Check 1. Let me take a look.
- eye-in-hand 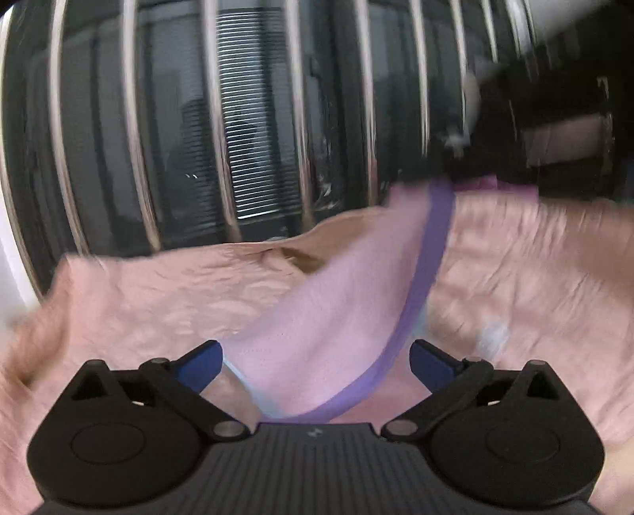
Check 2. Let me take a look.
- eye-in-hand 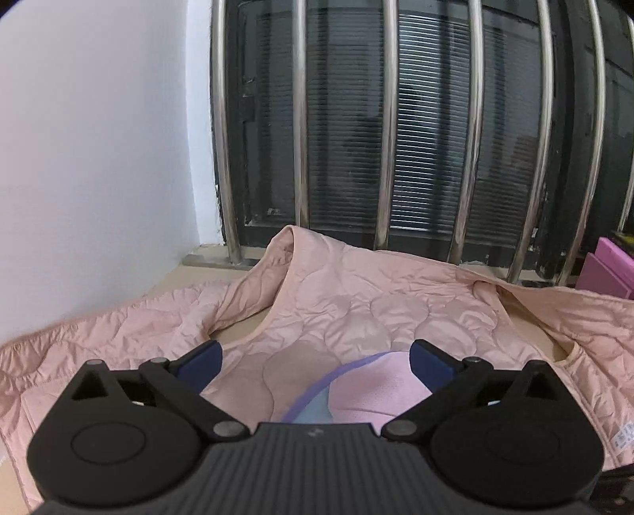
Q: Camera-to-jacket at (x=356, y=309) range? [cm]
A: Approx. 40.0 centimeters
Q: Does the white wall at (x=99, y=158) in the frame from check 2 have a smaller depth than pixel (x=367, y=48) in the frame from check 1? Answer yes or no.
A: Yes
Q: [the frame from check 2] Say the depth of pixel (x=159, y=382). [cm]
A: Approx. 7.5 centimeters
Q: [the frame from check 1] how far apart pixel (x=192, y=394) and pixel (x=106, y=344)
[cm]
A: Approx. 31.4 centimeters
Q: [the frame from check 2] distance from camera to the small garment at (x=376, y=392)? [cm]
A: Approx. 28.0 centimeters
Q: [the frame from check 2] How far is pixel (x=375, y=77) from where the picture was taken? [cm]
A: Approx. 42.4 centimeters
